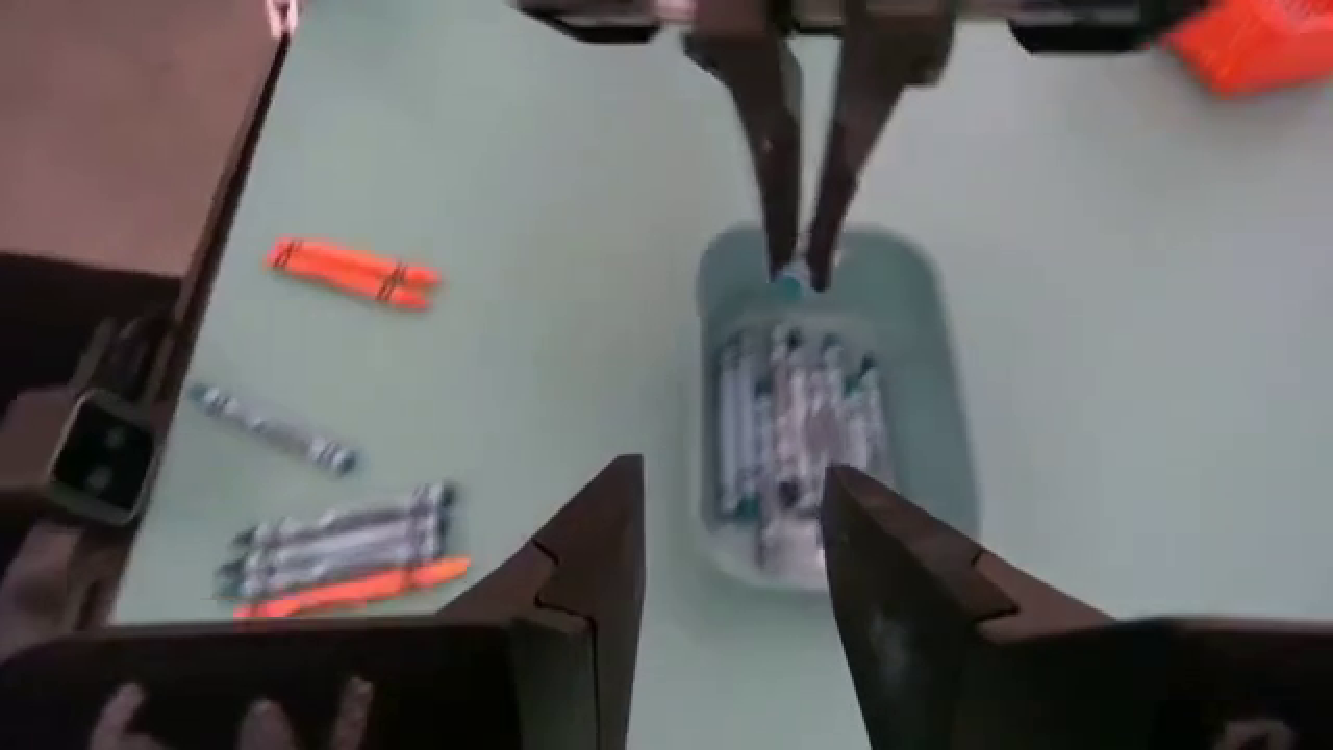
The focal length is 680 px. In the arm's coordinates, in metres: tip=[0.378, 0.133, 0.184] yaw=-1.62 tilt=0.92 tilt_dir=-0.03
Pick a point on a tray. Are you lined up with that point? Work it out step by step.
Tray: pixel (940, 417)
Where the gripper would land if it went straight down: (721, 668)
Offset right in the picture ~ 0.089 m
Offset up in the picture ~ 0.087 m
Picture right, in the arm's axes = (cos(yaw), sin(yaw)) = (cos(-1.62), sin(-1.62)) = (-0.049, -0.999)
Picture up, in the arm's axes = (-sin(yaw), cos(yaw)) = (0.999, -0.049)
Move = offset right * picture right + offset up * picture up = 0.089 * (-0.049, -0.999) + 0.087 * (0.999, -0.049) = (0.083, -0.093) m
Goal = tip + move = (0.378, 0.133) + (0.083, -0.093) = (0.461, 0.040) m
Length of the move = sqrt(0.083**2 + (-0.093)**2) = 0.125 m
Lined up (within 0.02 m)? 0.125 >= 0.02, so no
